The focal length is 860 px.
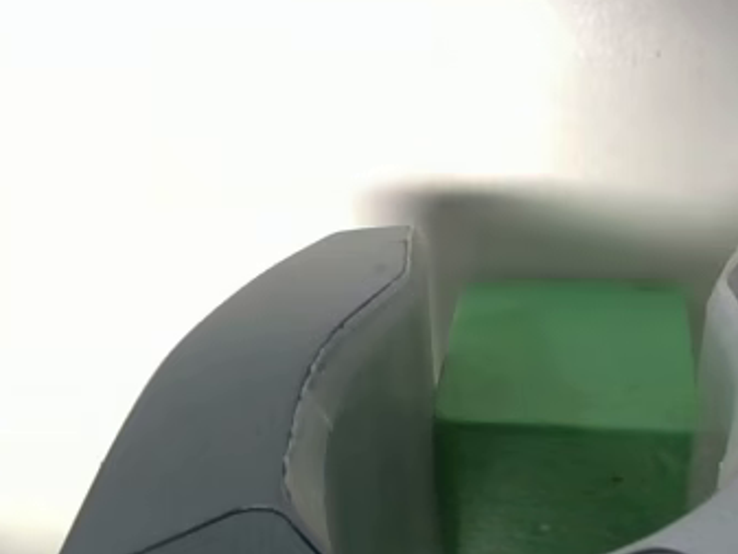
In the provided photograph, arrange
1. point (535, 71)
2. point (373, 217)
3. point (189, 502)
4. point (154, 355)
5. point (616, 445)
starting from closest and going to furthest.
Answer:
point (189, 502) → point (616, 445) → point (535, 71) → point (373, 217) → point (154, 355)

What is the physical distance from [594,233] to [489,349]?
34mm

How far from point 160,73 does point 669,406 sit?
0.105 meters

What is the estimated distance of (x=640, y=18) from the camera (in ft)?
0.430

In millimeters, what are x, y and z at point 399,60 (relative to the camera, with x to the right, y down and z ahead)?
(5, -36, 145)

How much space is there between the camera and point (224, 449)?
8.2 centimetres

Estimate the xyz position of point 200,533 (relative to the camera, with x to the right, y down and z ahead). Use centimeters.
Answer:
(-1.4, 2.2, 7.4)

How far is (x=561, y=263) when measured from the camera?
0.514ft

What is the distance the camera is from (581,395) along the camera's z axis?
12.2 centimetres

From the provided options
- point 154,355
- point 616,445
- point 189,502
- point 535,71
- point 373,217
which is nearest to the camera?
point 189,502

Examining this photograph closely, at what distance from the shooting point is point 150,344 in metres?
0.195

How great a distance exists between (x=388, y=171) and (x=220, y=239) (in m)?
0.040

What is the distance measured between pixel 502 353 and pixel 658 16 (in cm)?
5.7

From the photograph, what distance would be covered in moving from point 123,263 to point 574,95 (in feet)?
0.329

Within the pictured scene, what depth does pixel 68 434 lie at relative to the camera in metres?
0.219

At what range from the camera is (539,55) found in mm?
138

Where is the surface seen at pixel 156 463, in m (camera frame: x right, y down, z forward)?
(-0.020, 0.018, 0.082)

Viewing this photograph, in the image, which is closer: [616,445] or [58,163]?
[616,445]

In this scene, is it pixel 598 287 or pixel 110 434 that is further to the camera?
pixel 110 434

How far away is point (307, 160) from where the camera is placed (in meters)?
0.160

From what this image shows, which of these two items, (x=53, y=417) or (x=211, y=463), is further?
(x=53, y=417)

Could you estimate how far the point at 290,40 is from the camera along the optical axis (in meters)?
0.149
